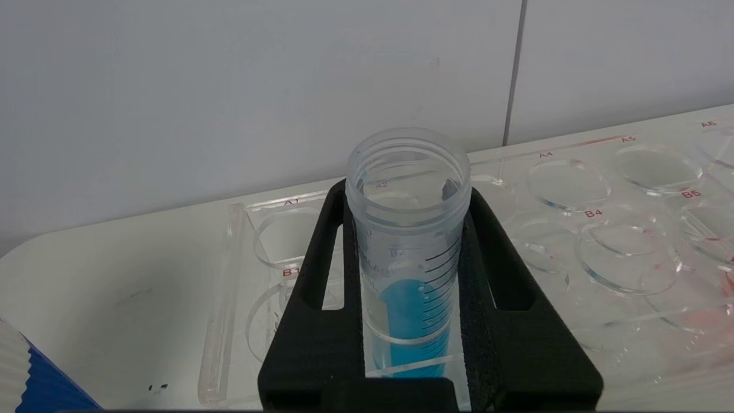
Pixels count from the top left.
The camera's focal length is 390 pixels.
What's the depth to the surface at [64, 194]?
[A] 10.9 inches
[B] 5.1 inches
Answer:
A
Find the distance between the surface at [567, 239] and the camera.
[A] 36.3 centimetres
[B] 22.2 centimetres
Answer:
B
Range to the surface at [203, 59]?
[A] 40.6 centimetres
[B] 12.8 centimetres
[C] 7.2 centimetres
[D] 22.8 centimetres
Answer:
D
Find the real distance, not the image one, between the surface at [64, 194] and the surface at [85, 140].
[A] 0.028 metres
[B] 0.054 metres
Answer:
B
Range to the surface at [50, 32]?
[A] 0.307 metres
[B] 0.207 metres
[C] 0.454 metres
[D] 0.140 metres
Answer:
B
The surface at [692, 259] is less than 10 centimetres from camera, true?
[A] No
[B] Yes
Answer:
A
